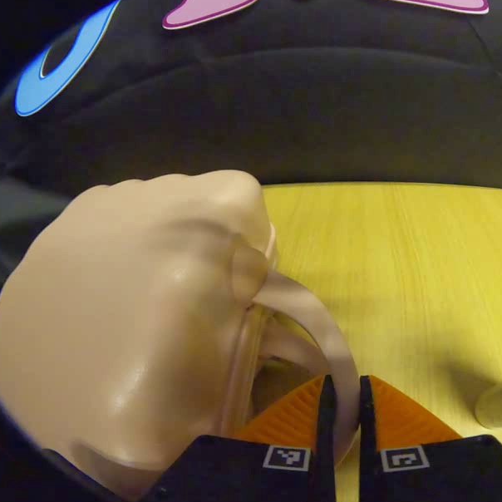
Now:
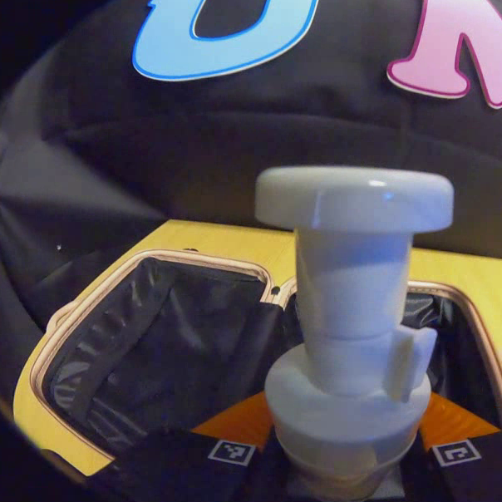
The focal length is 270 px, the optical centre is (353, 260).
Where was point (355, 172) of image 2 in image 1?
moved
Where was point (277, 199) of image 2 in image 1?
moved
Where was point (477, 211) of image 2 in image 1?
[352, 122]
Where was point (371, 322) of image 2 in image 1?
moved
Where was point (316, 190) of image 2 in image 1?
moved
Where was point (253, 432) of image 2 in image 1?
on the gripper
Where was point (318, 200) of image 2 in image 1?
moved
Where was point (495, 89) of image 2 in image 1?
out of view
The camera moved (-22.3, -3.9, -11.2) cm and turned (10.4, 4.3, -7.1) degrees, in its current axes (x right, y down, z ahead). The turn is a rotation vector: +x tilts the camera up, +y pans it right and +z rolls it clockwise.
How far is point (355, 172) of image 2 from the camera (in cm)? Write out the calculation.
Match in image 1: it moved, so can't triangulate
Depth ≈ 4.8 cm
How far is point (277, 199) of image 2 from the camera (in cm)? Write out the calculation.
Match in image 1: it moved, so can't triangulate
Depth ≈ 5.2 cm
